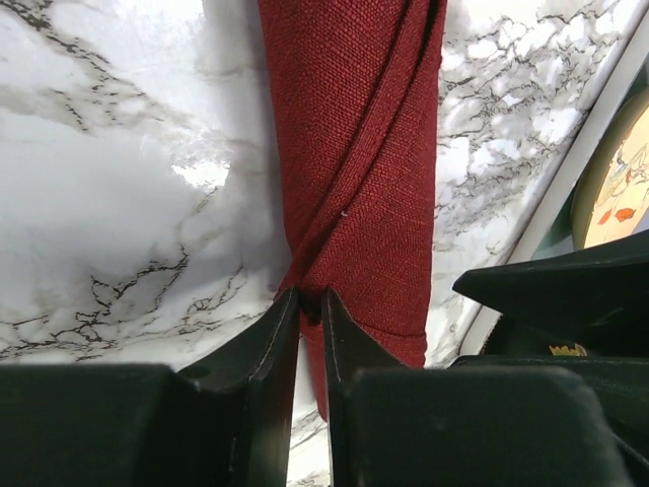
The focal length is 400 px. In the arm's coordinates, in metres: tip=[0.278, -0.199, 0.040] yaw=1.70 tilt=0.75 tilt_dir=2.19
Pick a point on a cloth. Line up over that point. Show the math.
Cloth: pixel (355, 63)
Where the gripper would land: (271, 266)
Gap right in the picture ≈ 0.015 m
Gap up in the picture ≈ 0.080 m
Picture right, in the arm's axes = (cos(yaw), sin(yaw)) = (cos(1.70), sin(1.70)) = (-0.129, 0.992)
Picture up, in the arm's axes = (-sin(yaw), cos(yaw)) = (-0.992, -0.129)
Move = gap right · picture right + gap up · picture up = 0.015 · (-0.129, 0.992) + 0.080 · (-0.992, -0.129) = (-0.081, 0.005) m
Target = tip + move = (0.278, -0.199) + (-0.081, 0.005) = (0.197, -0.194) m
Distance to move = √((-0.081)² + 0.005²) = 0.081 m
Lined up before moving (within 0.02 m)? 0.081 ≥ 0.02, so no
